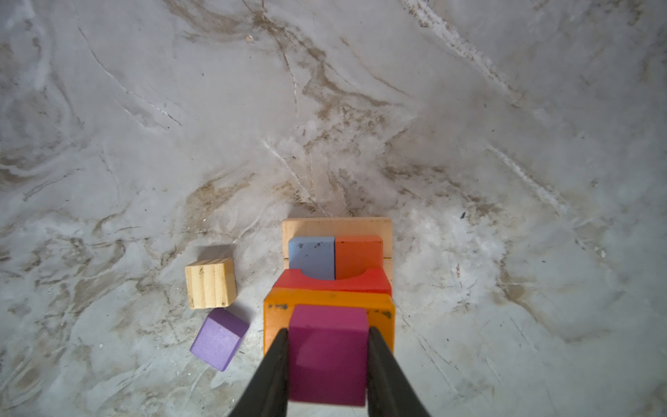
**I'm about to grab the tan cube located at (210, 287). How wide is it? Reply in plain English.**
That'd be about 3.3 cm.

**Tell me: the magenta block located at (328, 360) or the purple cube located at (219, 339), which is nearer the camera? Reply in plain English.**
The magenta block is closer to the camera.

